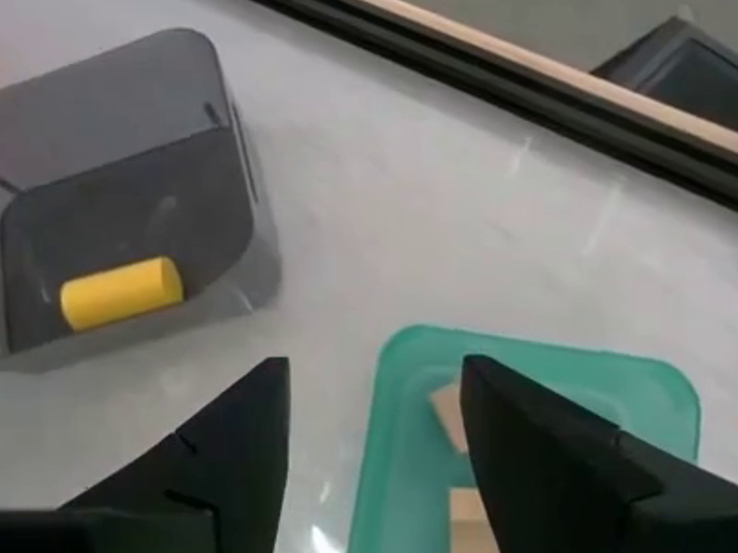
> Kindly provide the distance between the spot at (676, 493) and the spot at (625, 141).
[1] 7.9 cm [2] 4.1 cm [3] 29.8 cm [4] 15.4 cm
[3]
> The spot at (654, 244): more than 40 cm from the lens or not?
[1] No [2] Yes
[1]
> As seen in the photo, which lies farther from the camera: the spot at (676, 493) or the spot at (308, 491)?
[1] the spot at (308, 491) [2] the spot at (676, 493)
[1]
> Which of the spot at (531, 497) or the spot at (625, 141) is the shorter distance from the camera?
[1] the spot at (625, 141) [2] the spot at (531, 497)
[2]
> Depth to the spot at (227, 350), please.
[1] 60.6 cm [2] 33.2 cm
[2]
